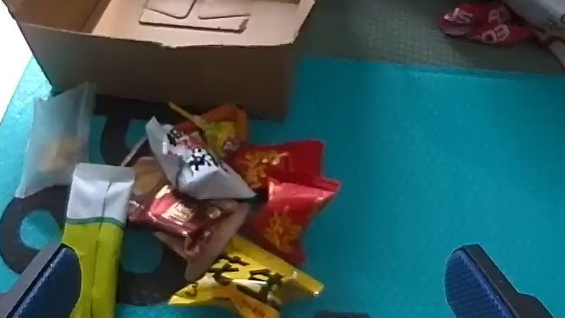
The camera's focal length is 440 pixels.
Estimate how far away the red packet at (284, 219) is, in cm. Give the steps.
Actual size ~ 5.4 cm
Edge pixels: (271, 248), (307, 174)
Apparent size = sqrt((307 - 271)**2 + (248 - 174)**2) = 82 px
Depth = focal length * actual size / apparent size = 440 * 5.4 / 82 = 29.0 cm
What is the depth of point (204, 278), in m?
0.26
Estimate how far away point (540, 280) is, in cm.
26.8
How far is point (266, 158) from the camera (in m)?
0.32
